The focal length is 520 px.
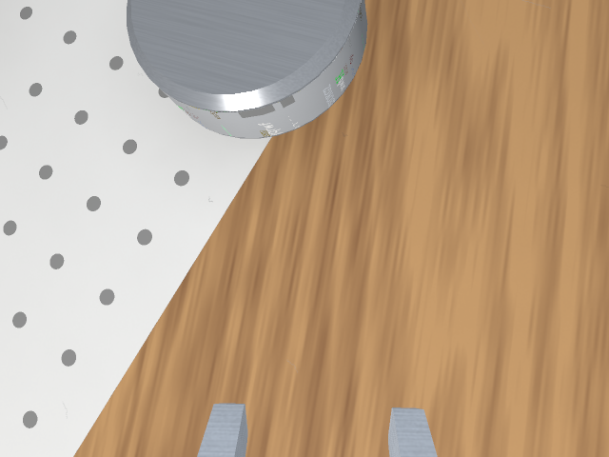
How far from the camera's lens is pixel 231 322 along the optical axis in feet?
0.63

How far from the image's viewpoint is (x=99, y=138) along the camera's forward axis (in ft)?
0.71

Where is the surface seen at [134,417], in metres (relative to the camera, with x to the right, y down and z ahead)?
(-0.063, 0.070, 0.193)

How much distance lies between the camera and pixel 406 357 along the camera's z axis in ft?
0.59

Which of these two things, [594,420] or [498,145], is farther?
[498,145]

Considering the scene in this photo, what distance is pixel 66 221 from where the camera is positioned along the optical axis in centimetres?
21.2

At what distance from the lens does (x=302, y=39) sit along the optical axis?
0.17 metres

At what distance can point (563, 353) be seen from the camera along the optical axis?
0.17 meters

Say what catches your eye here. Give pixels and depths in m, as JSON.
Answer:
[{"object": "can", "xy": [249, 58], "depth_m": 0.171}]

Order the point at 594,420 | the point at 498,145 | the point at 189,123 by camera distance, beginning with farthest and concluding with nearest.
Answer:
the point at 189,123 → the point at 498,145 → the point at 594,420

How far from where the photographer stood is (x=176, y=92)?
176 millimetres

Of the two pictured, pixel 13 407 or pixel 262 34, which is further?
pixel 13 407

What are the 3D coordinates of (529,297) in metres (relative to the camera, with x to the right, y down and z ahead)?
(0.076, 0.023, 0.175)

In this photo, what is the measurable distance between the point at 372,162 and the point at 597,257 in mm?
82

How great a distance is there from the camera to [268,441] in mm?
182

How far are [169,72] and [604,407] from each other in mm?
179

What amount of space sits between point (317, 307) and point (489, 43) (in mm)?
116

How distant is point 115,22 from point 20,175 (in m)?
0.08
